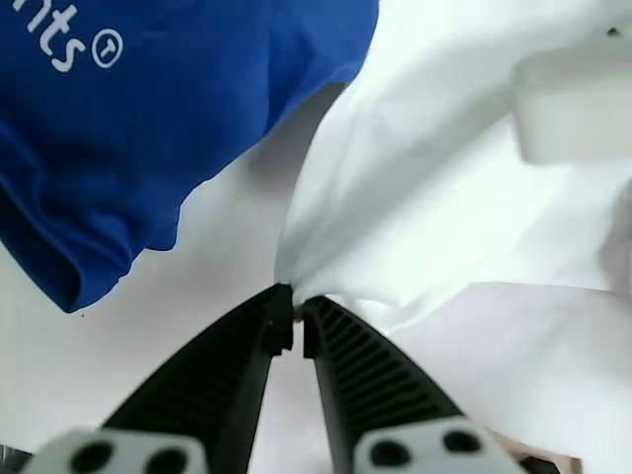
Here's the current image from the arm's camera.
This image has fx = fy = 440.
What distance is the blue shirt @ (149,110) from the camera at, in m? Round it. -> 0.14 m
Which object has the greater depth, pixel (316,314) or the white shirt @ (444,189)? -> The white shirt @ (444,189)
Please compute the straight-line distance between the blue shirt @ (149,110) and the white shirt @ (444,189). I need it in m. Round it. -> 0.10 m
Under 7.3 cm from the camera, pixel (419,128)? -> No
